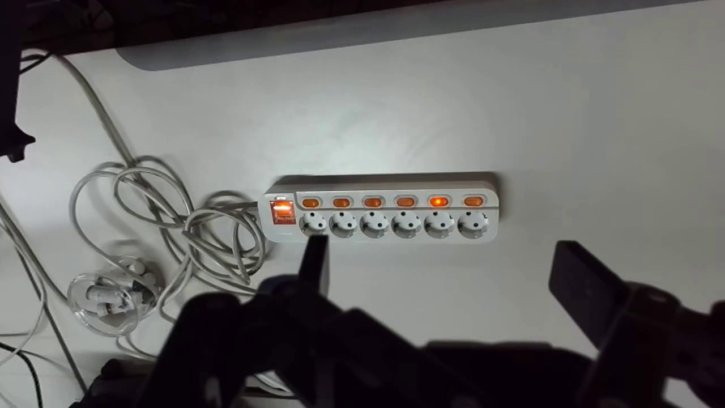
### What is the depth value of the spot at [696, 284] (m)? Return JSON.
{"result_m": 0.545}

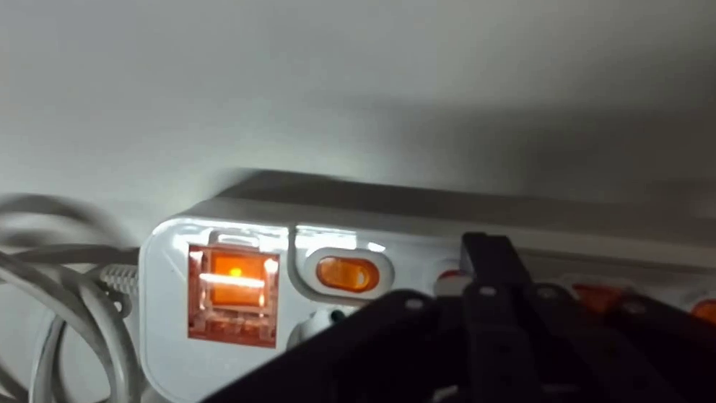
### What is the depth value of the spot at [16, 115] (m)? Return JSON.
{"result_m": 0.222}

